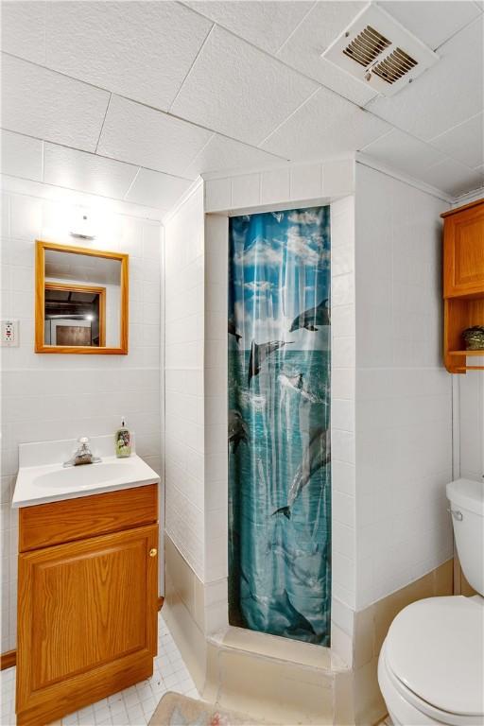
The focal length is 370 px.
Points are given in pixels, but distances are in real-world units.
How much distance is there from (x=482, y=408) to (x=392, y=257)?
93 centimetres

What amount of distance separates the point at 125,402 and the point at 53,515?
740 millimetres

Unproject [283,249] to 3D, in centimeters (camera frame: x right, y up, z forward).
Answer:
(19, 54, 172)

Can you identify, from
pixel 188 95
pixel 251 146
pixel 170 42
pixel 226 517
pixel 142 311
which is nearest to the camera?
pixel 170 42

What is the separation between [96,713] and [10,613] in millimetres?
618

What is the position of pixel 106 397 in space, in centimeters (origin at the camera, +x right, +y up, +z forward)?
(-76, -19, 204)

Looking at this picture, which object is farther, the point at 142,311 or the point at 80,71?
the point at 142,311

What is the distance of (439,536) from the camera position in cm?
184

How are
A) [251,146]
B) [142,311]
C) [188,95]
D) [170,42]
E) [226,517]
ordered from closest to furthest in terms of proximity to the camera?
[170,42], [188,95], [251,146], [226,517], [142,311]

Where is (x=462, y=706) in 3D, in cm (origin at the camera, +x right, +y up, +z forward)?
(63, -97, 104)

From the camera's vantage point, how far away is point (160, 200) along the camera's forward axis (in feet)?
6.30

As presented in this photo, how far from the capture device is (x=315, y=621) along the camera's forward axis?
1.66 metres

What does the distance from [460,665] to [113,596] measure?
51.6 inches

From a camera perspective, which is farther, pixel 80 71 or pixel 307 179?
pixel 307 179

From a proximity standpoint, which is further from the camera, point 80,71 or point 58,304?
point 58,304

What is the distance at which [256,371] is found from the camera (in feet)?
5.72

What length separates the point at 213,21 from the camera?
3.00ft

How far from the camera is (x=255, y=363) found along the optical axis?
5.73 feet

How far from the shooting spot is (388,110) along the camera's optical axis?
125cm

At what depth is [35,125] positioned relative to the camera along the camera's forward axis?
131 centimetres

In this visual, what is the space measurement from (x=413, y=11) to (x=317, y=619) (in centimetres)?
217

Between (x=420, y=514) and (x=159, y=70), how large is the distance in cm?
204

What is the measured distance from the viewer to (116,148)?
1.46 meters
